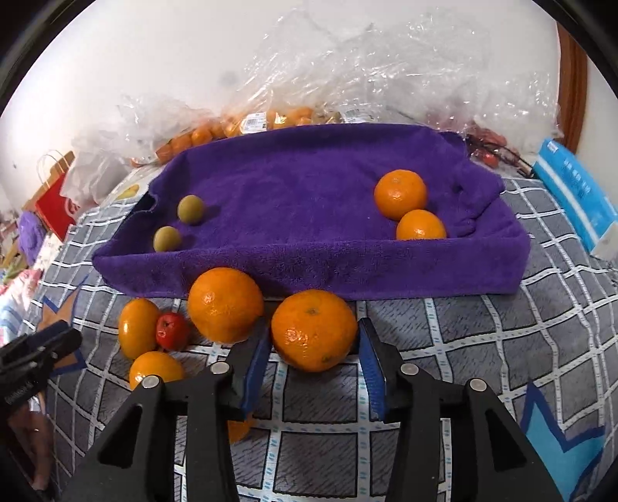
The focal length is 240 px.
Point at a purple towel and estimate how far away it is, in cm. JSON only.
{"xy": [292, 216], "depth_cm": 18.8}
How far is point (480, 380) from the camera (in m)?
0.061
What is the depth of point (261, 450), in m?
0.085
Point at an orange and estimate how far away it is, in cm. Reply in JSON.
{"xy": [312, 324], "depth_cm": 10.0}
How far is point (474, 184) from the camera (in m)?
0.154
